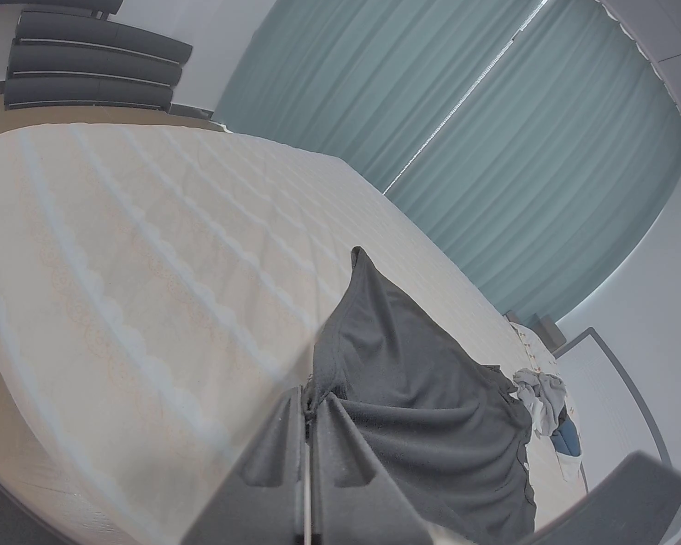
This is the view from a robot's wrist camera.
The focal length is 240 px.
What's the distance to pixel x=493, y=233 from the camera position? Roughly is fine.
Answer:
The depth is 1507 millimetres.
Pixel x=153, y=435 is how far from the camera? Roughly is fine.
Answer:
Roughly 97 millimetres.
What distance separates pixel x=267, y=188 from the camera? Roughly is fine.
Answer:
Roughly 417 millimetres.
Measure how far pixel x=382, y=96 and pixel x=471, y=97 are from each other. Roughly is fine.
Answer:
approx 576 millimetres
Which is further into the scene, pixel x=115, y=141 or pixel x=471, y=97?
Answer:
Pixel x=471, y=97 is farther.
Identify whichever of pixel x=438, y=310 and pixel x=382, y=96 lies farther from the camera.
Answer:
The farther one is pixel x=382, y=96.
